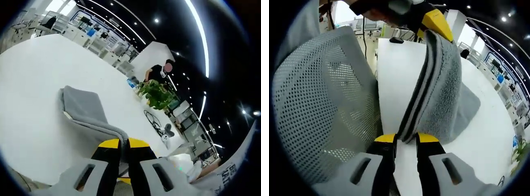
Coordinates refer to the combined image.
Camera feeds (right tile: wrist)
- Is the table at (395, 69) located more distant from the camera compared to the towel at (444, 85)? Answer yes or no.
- yes
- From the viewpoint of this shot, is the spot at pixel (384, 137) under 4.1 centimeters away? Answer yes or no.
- no
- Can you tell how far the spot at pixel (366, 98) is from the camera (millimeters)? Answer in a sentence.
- Seen from the camera, the spot at pixel (366, 98) lies at a depth of 176 millimeters.
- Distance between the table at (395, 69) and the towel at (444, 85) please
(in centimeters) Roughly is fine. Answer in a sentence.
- The Euclidean distance from the table at (395, 69) to the towel at (444, 85) measures 22 centimeters.
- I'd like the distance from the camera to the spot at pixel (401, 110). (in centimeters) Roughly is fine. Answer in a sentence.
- In this image, the depth of the spot at pixel (401, 110) is roughly 19 centimeters.
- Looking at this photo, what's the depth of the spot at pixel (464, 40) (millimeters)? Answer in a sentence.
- The distance between the lens and the spot at pixel (464, 40) is 3511 millimeters.
